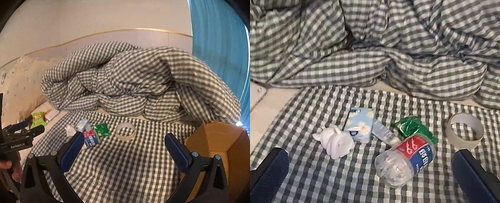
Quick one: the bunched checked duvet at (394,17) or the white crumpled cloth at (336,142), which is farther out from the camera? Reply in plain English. The farther one is the bunched checked duvet.
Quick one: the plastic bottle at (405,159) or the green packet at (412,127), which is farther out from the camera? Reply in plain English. The farther one is the green packet.
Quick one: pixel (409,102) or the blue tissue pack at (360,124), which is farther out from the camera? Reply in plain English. The farther one is pixel (409,102).
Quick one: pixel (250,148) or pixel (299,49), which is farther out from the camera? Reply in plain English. The farther one is pixel (299,49).
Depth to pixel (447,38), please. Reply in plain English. The depth is 39.8 centimetres.
